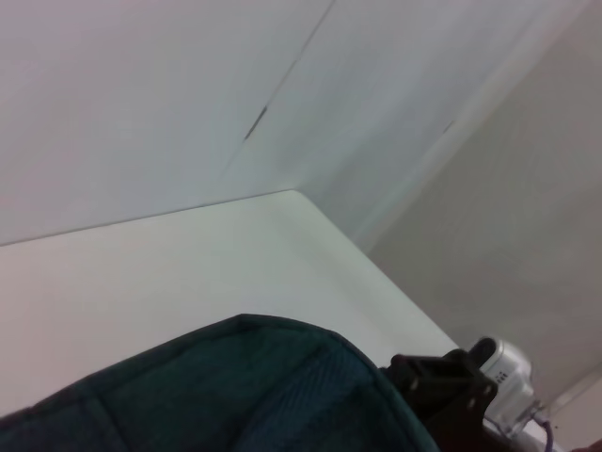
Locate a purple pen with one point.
No purple pen in view, so I can't say.

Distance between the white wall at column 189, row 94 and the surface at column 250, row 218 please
0.266 meters.

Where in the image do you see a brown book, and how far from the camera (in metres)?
I don't see the brown book anywhere in the frame.

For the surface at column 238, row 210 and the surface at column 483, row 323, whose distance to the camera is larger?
The surface at column 483, row 323.

